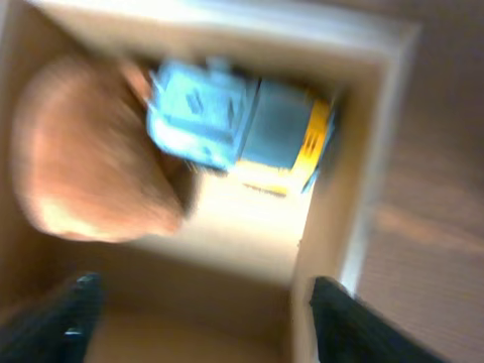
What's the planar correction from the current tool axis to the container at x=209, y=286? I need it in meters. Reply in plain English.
The in-plane displacement from the gripper axis to the container at x=209, y=286 amounts to 0.004 meters to the right and 0.101 meters down.
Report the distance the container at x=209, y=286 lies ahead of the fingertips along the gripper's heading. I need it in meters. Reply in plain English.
Along the gripper's pointing direction, the container at x=209, y=286 lies ahead of the fingertips by 0.115 meters.
